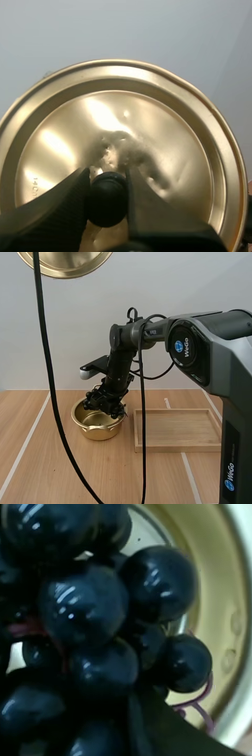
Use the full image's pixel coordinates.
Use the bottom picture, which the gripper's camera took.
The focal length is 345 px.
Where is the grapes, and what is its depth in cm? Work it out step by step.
Position in the image: (63, 600)
Edges: (71, 574), (101, 644)
Size in pixels = sqrt((101 - 71)^2 + (644 - 574)^2) = 76 px
Actual size ≈ 1.8 cm
Distance = focal length * actual size / size in pixels = 345 * 1.8 / 76 = 8.2 cm
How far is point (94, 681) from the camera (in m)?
0.09
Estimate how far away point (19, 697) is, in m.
0.08
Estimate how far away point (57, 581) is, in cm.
8.0
